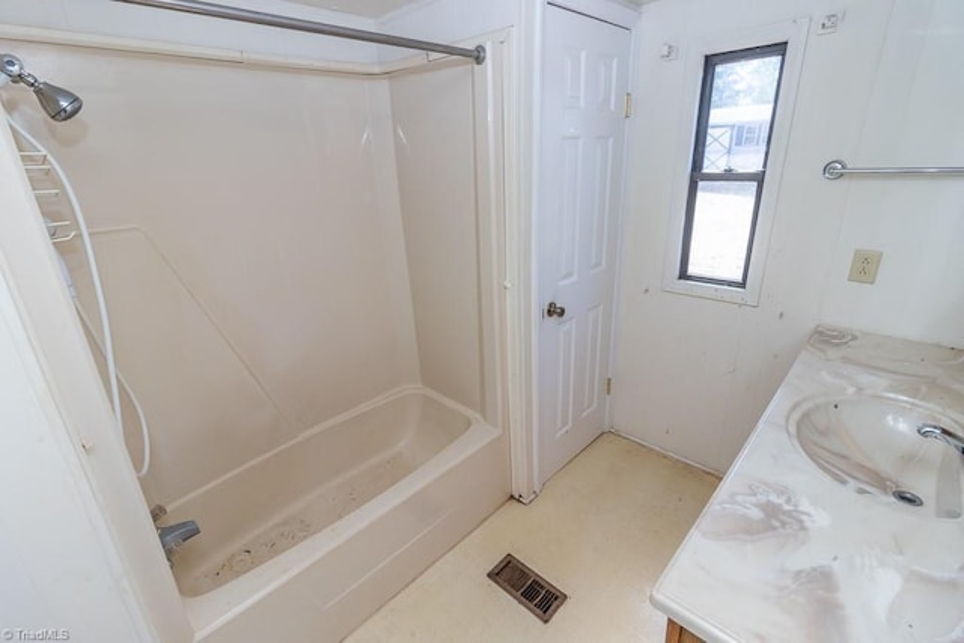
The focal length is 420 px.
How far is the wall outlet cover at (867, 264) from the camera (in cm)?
144.1
